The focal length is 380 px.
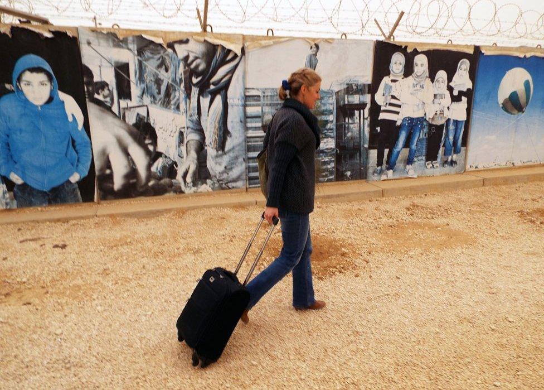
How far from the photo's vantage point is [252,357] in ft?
8.50

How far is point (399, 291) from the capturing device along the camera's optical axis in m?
3.49

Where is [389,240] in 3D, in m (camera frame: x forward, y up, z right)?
(4.73, -0.57, 1.47)

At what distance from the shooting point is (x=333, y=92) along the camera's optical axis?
6500mm

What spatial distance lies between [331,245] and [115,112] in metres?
3.62

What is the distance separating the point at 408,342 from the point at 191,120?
4.44 m

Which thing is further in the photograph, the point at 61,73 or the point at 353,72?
the point at 353,72

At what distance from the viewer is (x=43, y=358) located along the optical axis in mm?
2568

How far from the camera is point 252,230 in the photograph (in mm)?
5059

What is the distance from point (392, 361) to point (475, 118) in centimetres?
672

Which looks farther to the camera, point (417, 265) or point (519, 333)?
point (417, 265)

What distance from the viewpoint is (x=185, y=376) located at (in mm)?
2402

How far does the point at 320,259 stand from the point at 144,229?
2.41 m

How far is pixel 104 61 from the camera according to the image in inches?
210

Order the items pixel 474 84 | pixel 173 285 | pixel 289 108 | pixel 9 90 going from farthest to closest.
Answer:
pixel 474 84
pixel 9 90
pixel 173 285
pixel 289 108

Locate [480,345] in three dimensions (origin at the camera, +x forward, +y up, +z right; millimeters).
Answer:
(2707, -1067, 1485)

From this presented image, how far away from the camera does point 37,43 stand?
200 inches

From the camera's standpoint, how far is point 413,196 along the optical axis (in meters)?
6.82

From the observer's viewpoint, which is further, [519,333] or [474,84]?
[474,84]

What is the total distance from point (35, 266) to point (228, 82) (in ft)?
11.9

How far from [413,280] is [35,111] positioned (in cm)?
524

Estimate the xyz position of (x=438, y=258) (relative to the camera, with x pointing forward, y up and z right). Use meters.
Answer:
(4.19, -0.69, 1.83)

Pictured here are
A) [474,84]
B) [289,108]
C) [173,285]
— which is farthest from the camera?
[474,84]
